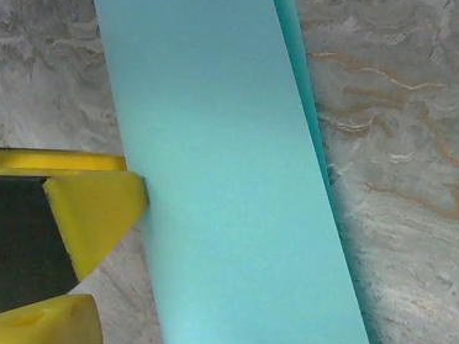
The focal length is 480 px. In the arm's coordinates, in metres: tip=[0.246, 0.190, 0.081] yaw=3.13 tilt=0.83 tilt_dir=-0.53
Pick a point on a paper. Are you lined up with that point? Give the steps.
Paper: pixel (263, 329)
Going straight down, the gripper lands at: (440, 238)
Gap right in the picture ≈ -0.061 m
Gap up in the picture ≈ -0.042 m
Picture right, in the arm's axes = (cos(yaw), sin(yaw)) = (cos(3.13), sin(3.13)) = (-1.000, 0.012)
Picture up, in the arm's axes = (-sin(yaw), cos(yaw)) = (-0.012, -1.000)
Move = gap right × picture right + gap up × picture up = -0.061 × (-1.000, 0.012) + (-0.042) × (-0.012, -1.000) = (0.062, 0.041) m
Target = tip + move = (0.246, 0.190) + (0.062, 0.041) = (0.308, 0.231) m
Distance to move = √(0.062² + 0.041²) = 0.074 m
Lined up (within 0.02 m)? 0.074 ≥ 0.02, so no
